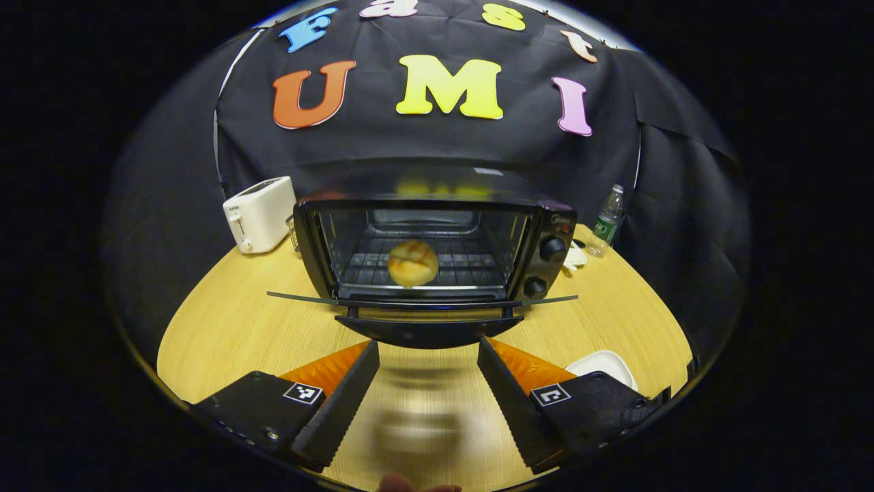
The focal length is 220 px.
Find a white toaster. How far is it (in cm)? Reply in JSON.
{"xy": [259, 209], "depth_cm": 35.7}
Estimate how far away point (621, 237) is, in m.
0.731
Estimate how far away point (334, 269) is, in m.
0.271
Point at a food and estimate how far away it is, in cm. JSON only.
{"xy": [414, 265], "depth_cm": 26.4}
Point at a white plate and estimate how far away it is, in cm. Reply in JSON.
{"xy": [602, 361], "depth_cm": 19.9}
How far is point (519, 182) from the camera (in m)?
0.285
